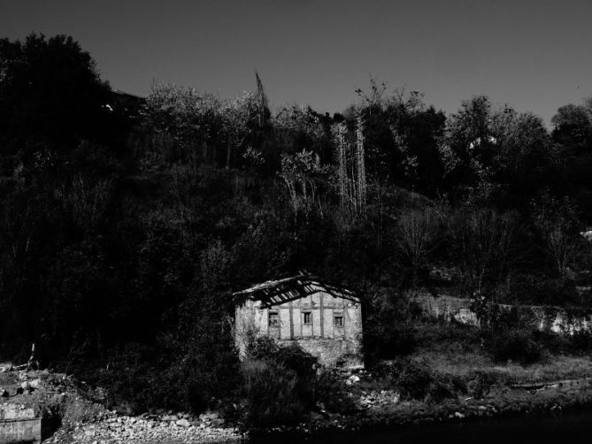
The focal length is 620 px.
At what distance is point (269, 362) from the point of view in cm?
2536

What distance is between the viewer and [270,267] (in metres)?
33.9

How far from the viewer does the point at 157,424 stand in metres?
22.6

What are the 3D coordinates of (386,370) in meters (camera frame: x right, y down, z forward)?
(4.05, 6.66, 27.95)

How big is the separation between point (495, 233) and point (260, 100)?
31517 mm

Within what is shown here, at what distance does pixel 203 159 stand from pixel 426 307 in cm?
2443

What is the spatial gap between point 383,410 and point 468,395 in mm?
4042

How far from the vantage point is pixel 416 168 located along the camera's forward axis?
2168 inches

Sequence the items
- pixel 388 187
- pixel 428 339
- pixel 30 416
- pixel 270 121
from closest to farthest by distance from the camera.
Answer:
1. pixel 30 416
2. pixel 428 339
3. pixel 388 187
4. pixel 270 121

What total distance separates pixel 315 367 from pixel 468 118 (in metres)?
38.4

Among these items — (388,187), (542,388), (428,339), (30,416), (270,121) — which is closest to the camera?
(30,416)

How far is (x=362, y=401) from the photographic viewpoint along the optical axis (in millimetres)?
25016

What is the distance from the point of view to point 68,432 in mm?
21891

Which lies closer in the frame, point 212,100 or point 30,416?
point 30,416

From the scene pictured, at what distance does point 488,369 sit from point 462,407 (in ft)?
16.4

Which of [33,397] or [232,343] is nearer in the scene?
[33,397]

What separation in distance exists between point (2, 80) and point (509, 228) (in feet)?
129

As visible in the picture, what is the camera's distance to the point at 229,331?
29.0 m

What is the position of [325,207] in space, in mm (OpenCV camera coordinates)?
(2057, -1029, 43844)

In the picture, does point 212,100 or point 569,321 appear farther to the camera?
point 212,100

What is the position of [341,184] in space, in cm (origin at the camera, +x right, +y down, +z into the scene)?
(339, -282, 4672)

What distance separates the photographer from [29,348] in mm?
26828

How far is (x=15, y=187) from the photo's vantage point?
38844 millimetres
